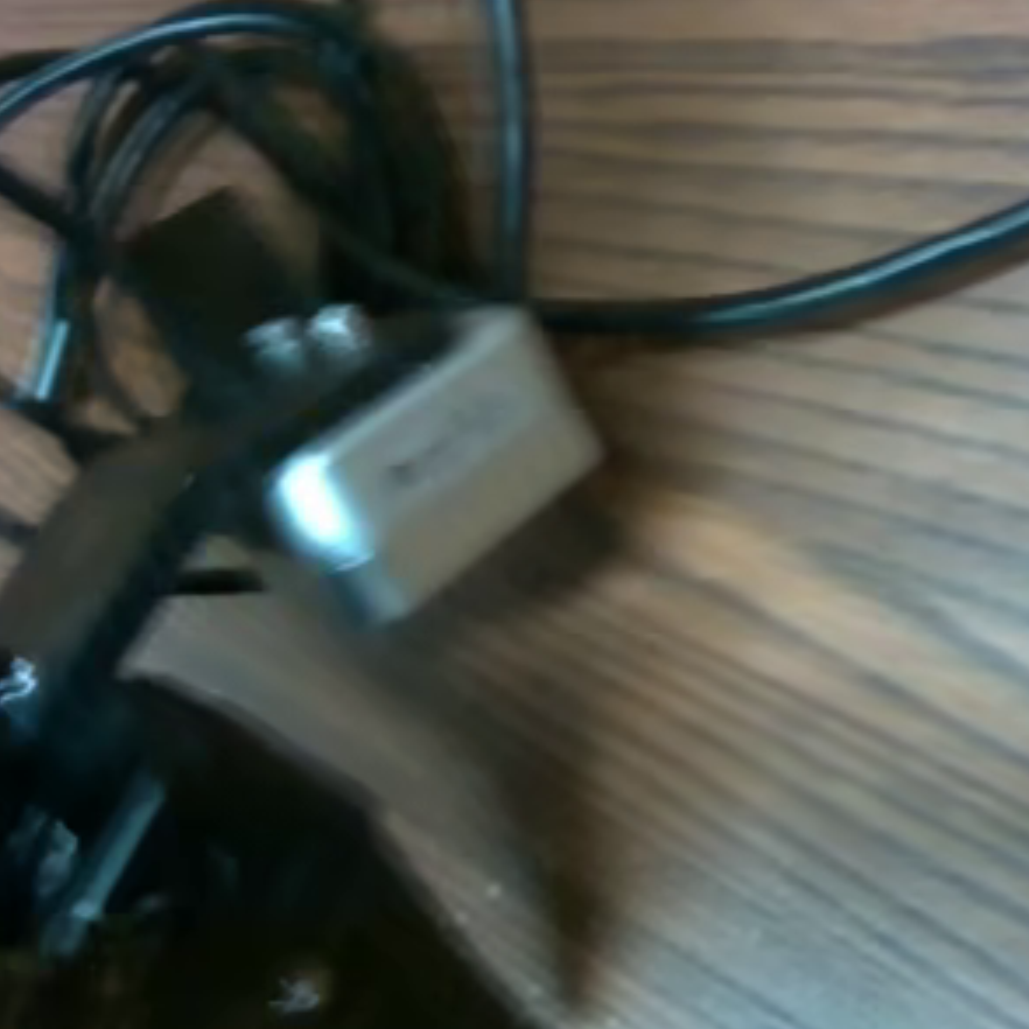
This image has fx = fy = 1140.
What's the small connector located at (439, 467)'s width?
25mm

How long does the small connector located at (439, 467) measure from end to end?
43mm

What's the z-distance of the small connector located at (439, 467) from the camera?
149mm

